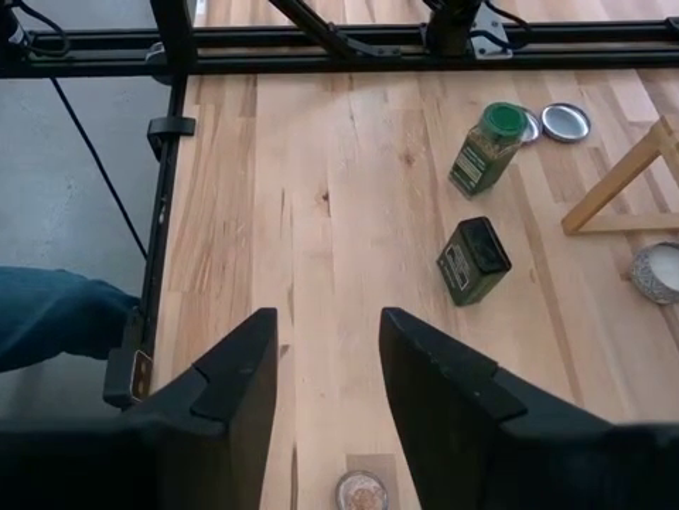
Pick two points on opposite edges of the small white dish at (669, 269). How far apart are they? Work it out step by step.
True size ≈ 6.4 cm
Edge pixels: (669, 242), (669, 303)
Apparent size = 303 − 242 = 61 px
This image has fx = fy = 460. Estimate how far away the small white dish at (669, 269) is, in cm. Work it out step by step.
Depth = focal length × true size / apparent size = 460 × 6.4 / 61 = 48.3 cm
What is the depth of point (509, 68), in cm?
63.2
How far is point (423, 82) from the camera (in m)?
0.624
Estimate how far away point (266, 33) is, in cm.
64.3
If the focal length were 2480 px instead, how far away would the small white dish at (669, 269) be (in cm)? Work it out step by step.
Depth = focal length × true size / apparent size = 2480 × 6.4 / 61 = 260.2 cm
